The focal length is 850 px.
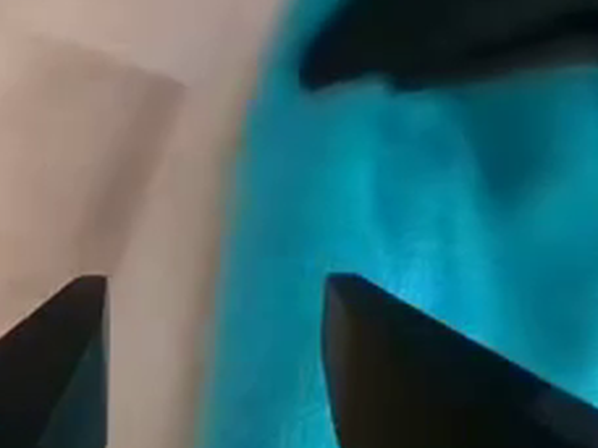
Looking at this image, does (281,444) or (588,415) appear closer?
(588,415)

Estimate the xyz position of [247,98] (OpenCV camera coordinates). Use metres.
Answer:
(-0.013, -0.031, 0.209)

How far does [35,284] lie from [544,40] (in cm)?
11.6

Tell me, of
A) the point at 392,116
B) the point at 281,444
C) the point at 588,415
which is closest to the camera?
the point at 588,415

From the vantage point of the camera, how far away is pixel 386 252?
197 millimetres

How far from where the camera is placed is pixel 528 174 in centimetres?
21.3

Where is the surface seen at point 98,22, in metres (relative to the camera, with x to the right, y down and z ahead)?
(-0.050, -0.050, 0.204)

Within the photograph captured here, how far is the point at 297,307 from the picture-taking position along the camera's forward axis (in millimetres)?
186

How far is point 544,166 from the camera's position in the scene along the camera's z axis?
0.698ft

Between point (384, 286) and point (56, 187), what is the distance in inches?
2.98

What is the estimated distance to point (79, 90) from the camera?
0.197 metres

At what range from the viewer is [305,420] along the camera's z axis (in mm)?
179

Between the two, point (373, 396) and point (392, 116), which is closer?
point (373, 396)

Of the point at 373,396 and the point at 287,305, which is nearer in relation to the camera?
the point at 373,396

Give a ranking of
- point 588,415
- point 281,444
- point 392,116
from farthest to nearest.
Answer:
point 392,116, point 281,444, point 588,415

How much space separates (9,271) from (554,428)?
0.135 meters

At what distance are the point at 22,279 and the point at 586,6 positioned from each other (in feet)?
0.416

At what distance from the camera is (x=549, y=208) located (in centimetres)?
20.9

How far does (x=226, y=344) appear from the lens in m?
0.183

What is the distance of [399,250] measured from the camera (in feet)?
0.650

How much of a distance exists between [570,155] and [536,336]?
4.5 centimetres

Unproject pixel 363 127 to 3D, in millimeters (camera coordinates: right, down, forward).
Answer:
(14, -23, 209)

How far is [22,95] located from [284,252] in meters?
0.071
